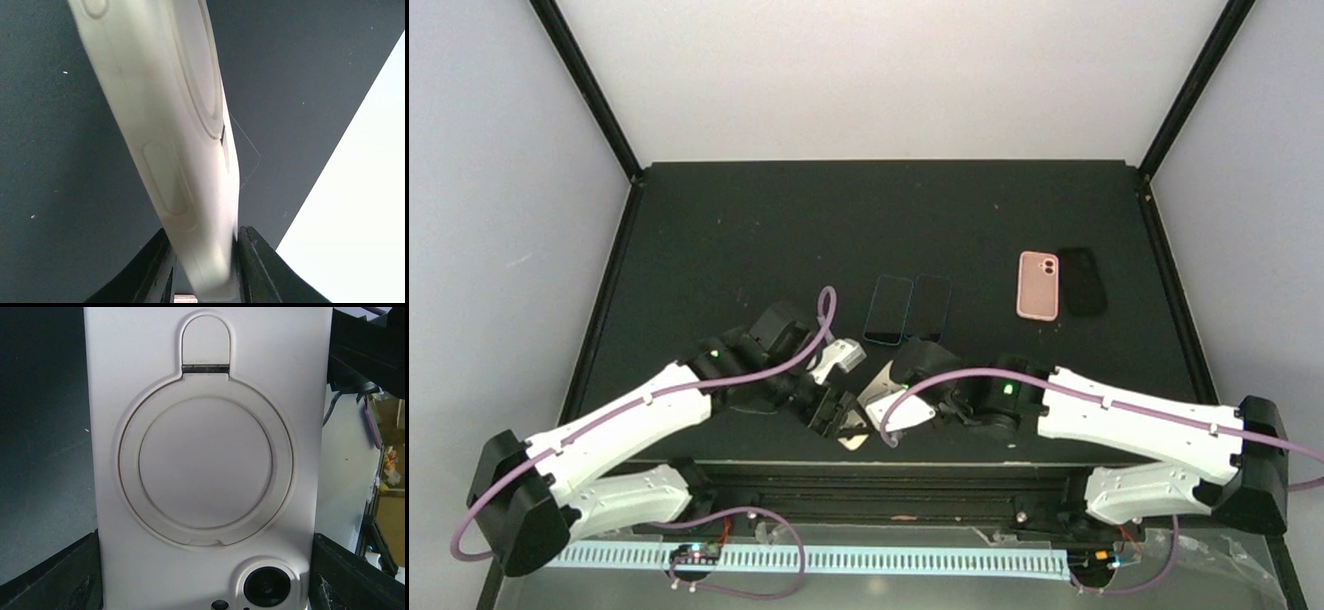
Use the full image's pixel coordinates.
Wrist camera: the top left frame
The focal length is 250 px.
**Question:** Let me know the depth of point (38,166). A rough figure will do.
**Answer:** about 21cm

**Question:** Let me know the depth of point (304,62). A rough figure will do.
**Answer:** about 39cm

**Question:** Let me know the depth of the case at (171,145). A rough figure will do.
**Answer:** about 5cm

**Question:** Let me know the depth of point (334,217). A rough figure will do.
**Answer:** about 60cm

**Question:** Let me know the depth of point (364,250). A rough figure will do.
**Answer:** about 54cm

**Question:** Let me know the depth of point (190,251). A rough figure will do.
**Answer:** about 6cm

